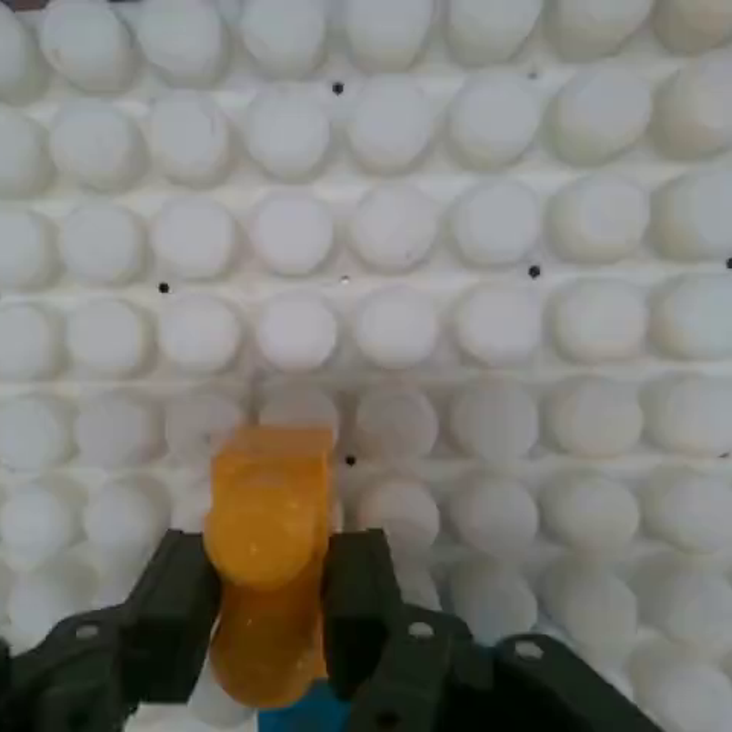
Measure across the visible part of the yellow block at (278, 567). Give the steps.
True size ≈ 2.3 cm
Opposite edges: (214, 565), (324, 569)
Size in the image = sqrt((324 - 214)^2 + (569 - 565)^2) = 110 px
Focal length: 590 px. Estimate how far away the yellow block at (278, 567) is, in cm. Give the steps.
Depth = focal length * true size / size in the image = 590 * 2.3 / 110 = 12.3 cm
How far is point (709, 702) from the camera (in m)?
0.192
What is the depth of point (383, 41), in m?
0.176
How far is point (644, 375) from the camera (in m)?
0.190
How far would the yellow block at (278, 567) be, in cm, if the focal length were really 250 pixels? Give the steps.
Depth = focal length * true size / size in the image = 250 * 2.3 / 110 = 5.2 cm
